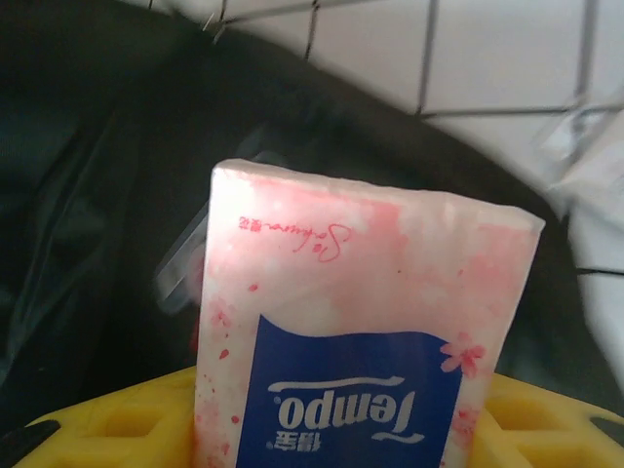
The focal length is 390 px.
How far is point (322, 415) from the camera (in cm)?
6.2
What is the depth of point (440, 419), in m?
0.06
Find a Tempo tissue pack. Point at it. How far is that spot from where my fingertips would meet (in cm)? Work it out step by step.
Where the fingertips would meet: at (320, 380), depth ≈ 9.3 cm
Tempo tissue pack: at (360, 332), depth ≈ 6.1 cm
Ahead = object depth - fingertip depth = 6.1 - 9.3 = -3.2 cm
Right of the fingertips ≈ 0.6 cm
Down from the fingertips ≈ -1.9 cm
Straight-line distance = √(ahead² + right² + down²) = √((-3.2)² + 0.6² + (-1.9)²) = 3.8 cm
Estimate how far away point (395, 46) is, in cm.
29.7
